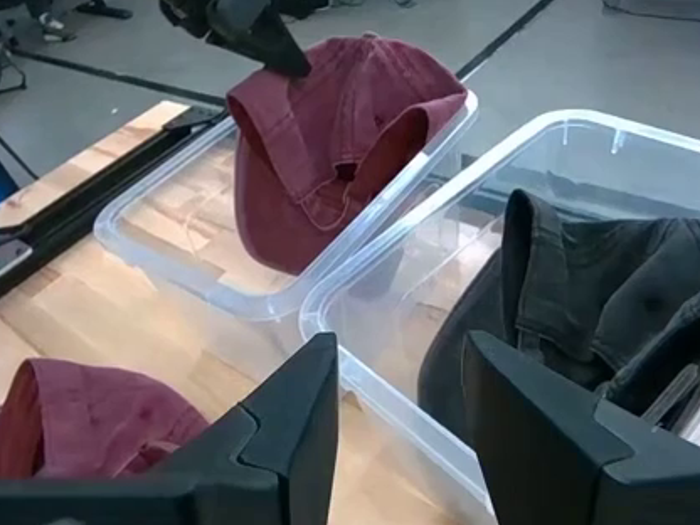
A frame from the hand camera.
**Does the camera see pixel (21, 450) from a shorter distance than the bin at (185, 246)? Write 1 for yes and 0 for no.**
1

**How far back from the lens is pixel (201, 355), in centimeters?**
47.7 cm

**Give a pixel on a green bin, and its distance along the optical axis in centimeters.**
This photo doesn't show any green bin.

